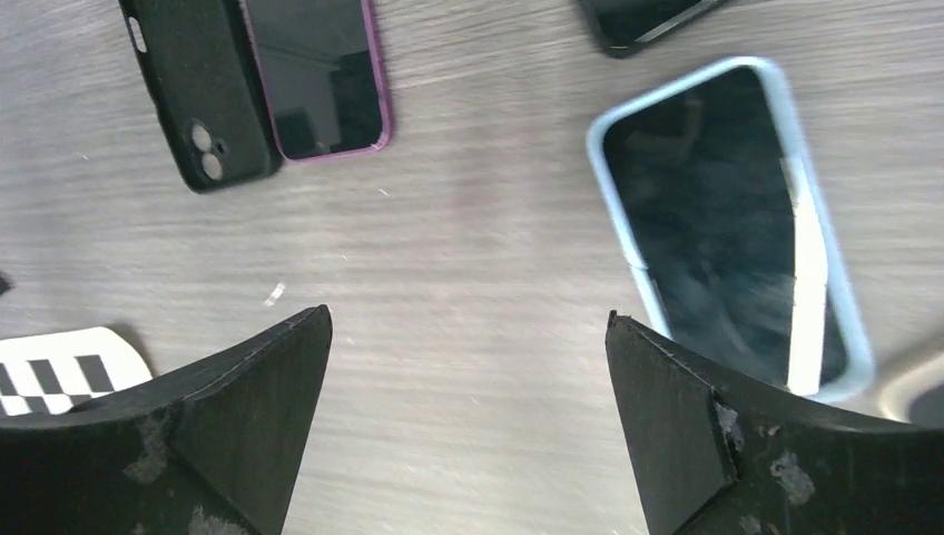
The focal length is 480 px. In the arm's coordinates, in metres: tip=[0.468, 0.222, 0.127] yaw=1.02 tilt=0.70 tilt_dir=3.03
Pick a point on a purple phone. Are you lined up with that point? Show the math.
Purple phone: at (316, 41)
Going straight down, the gripper lands at: (540, 251)
Error right in the picture ≈ -0.118 m
Error up in the picture ≈ 0.104 m
Picture right, in the arm's axes = (cos(yaw), sin(yaw)) = (cos(1.02), sin(1.02)) = (0.523, 0.852)
Picture up, in the arm's axes = (-sin(yaw), cos(yaw)) = (-0.852, 0.523)
Move = error right × picture right + error up × picture up = -0.118 × (0.523, 0.852) + 0.104 × (-0.852, 0.523) = (-0.150, -0.046) m
Goal = tip + move = (0.468, 0.222) + (-0.150, -0.046) = (0.318, 0.176) m
Distance to move = √((-0.150)² + (-0.046)²) = 0.157 m
Lined up (within 0.02 m)? 0.157 ≥ 0.02, so no
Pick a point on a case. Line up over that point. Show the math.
Case: at (195, 52)
Going straight down, the gripper lands at: (540, 251)
Error right in the picture ≈ -0.203 m
Error up in the picture ≈ 0.104 m
Picture right, in the arm's axes = (cos(yaw), sin(yaw)) = (cos(1.02), sin(1.02)) = (0.523, 0.852)
Picture up, in the arm's axes = (-sin(yaw), cos(yaw)) = (-0.852, 0.523)
Move = error right × picture right + error up × picture up = -0.203 × (0.523, 0.852) + 0.104 × (-0.852, 0.523) = (-0.195, -0.119) m
Goal = tip + move = (0.468, 0.222) + (-0.195, -0.119) = (0.273, 0.103) m
Distance to move = √((-0.195)² + (-0.119)²) = 0.228 m
Lined up before the move (within 0.02 m)? 0.228 ≥ 0.02, so no
